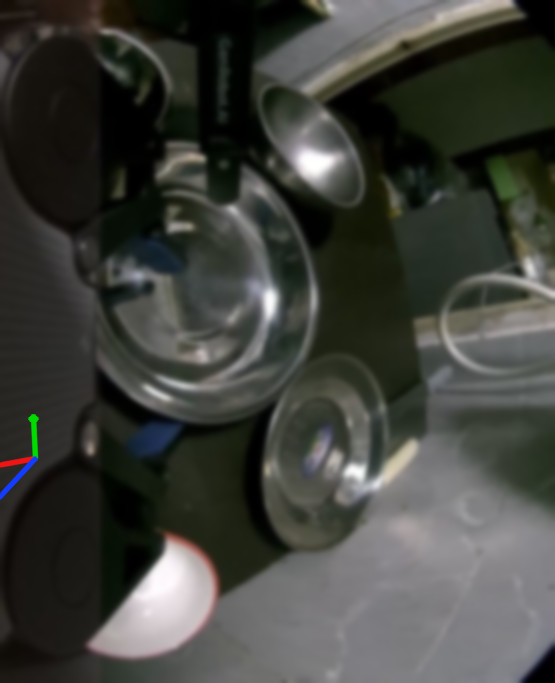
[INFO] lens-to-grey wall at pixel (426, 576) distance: 14.5 centimeters
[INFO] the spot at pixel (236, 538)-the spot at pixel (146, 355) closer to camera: the spot at pixel (146, 355)
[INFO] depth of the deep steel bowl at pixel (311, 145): 26.4 centimeters
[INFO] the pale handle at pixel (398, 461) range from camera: 29.5 centimeters
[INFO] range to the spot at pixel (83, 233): 5.0 centimeters
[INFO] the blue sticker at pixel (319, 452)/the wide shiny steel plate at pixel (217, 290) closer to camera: the wide shiny steel plate
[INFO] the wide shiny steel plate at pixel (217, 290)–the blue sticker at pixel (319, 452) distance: 14.9 centimeters
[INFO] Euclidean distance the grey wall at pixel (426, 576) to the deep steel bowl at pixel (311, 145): 37.5 centimeters
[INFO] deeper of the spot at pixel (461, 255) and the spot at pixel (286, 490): the spot at pixel (461, 255)
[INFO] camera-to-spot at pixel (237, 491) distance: 18.9 centimeters
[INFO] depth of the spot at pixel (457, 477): 25.2 centimeters
